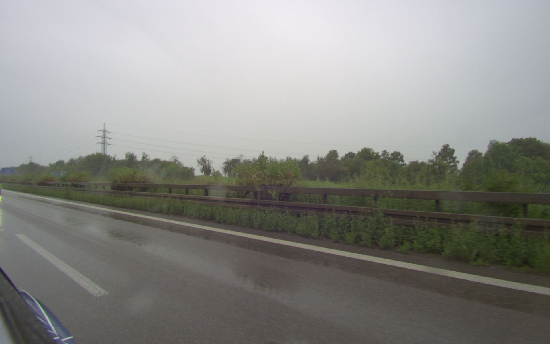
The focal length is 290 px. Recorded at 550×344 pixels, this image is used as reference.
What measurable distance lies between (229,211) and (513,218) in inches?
285

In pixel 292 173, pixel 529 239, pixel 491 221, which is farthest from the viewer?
pixel 292 173

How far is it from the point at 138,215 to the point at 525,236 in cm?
1143

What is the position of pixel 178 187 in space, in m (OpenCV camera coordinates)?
(-3.89, 0.69, 12.04)

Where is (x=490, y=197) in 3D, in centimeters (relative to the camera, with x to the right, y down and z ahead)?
(403, 47, 524)

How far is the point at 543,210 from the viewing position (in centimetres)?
535

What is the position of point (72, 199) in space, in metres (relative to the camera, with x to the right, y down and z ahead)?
(-13.55, 1.90, 19.52)

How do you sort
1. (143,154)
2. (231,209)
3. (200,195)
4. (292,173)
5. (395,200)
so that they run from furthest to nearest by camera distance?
(143,154), (200,195), (231,209), (292,173), (395,200)

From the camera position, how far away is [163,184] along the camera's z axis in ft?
45.7

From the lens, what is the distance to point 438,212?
6016 mm

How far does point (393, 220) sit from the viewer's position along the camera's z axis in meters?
6.05

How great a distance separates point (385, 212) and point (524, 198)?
7.47ft

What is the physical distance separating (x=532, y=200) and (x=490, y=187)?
0.76m

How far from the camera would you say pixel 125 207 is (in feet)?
46.0

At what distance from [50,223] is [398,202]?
35.3 feet

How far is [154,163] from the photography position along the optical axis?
225 feet

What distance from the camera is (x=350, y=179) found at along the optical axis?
8.29 metres

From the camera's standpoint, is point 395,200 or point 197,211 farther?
point 197,211

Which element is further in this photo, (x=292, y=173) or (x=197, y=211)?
(x=197, y=211)

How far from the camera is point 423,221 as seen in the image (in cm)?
554

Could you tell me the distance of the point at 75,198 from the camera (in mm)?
18967

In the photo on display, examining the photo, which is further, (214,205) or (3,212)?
(3,212)

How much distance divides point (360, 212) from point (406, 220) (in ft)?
3.34
